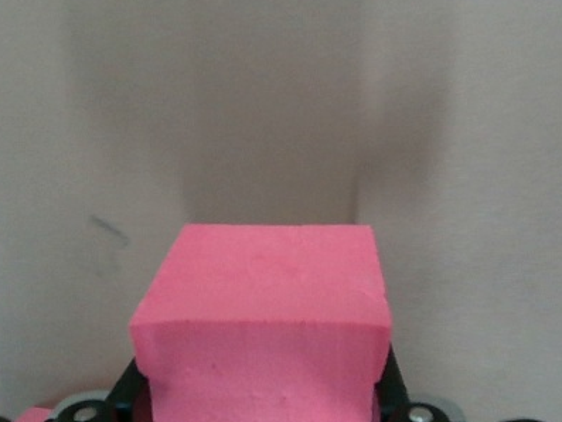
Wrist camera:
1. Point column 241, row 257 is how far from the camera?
0.157 m.
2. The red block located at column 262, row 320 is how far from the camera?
0.126 m.
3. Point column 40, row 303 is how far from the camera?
0.254 m.
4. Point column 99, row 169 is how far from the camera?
0.233 m.
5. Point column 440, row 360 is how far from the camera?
0.225 m.
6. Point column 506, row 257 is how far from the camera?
0.210 m.
